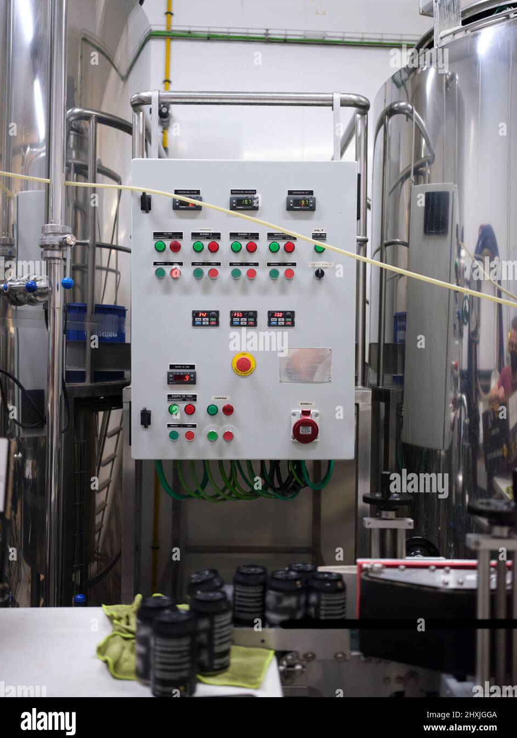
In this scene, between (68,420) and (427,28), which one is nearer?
(68,420)

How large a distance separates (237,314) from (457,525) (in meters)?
1.03

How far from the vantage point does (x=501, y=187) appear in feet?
5.83

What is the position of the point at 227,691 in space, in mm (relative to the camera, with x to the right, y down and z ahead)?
(-45, 464, 794)

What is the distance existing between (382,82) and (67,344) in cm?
213

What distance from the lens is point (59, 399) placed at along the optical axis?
1.68 metres

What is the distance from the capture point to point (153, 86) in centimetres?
285

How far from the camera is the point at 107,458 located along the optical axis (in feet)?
6.96

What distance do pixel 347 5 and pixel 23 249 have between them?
2.19 meters

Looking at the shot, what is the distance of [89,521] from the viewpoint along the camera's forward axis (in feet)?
6.80

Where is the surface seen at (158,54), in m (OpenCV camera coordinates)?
(-0.52, -1.62, 2.84)

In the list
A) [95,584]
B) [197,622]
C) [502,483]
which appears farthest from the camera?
[95,584]

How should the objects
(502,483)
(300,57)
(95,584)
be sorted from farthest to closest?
(300,57) > (95,584) > (502,483)

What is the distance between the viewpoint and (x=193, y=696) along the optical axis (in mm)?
781

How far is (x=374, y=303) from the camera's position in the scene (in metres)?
2.44

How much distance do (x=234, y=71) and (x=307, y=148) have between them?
544mm

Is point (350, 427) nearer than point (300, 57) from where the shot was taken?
Yes

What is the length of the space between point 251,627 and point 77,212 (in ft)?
5.37

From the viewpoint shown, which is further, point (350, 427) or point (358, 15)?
point (358, 15)

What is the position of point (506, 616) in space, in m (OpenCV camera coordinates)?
(0.35, 0.35, 0.78)

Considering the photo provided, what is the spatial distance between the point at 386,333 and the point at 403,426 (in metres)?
0.39

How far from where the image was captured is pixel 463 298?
1.83m

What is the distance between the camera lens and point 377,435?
2.32 m
